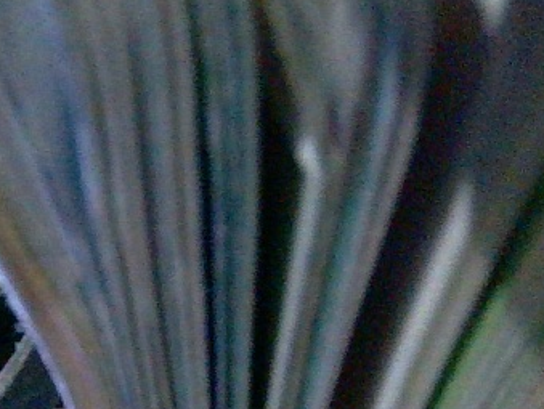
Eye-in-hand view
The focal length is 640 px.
Q: distance camera point [479, 175]
[mm] A rough figure will do. Just the number.
A: 76
Q: Tell me the distance between point [479, 175] and point [429, 71]. [mm] A rough figure will do. Just the number.
A: 13
Q: Measure the straight-line distance from point [385, 85] to point [499, 206]. [mm] A rough figure will do. Just the number.
A: 19
Q: How far away from the viewer does point [385, 85] sit? [mm] A rough figure will do. Just the number.
A: 74
Q: Give me the depth of point [499, 206]. [mm] A rough figure will do. Just the number.
A: 76
